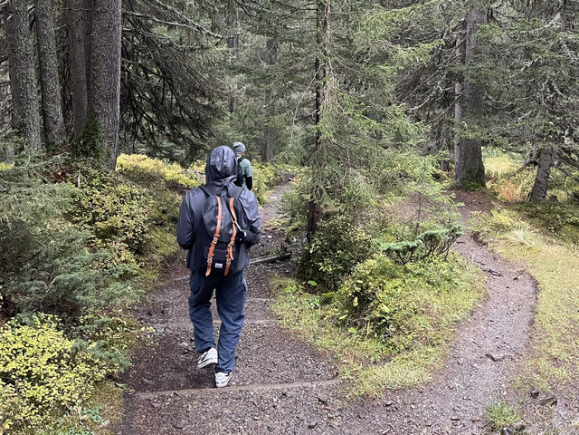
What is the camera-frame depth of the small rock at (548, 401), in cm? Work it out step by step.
Edges: (537, 403), (557, 399)
Actual size across the view ≈ 19.2 cm
Apparent size = √((557 - 537)² + (403 - 399)²) = 20 px
Focal length ≈ 410 px
Depth = focal length × actual size / apparent size = 410 × 19.2 / 20 = 393.6 cm
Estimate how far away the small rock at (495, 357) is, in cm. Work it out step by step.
Edges: (485, 355), (505, 357)
Actual size across the view ≈ 22.7 cm
Apparent size = √((505 - 485)² + (357 - 355)²) = 20 px
Depth = focal length × actual size / apparent size = 410 × 22.7 / 20 = 465.4 cm
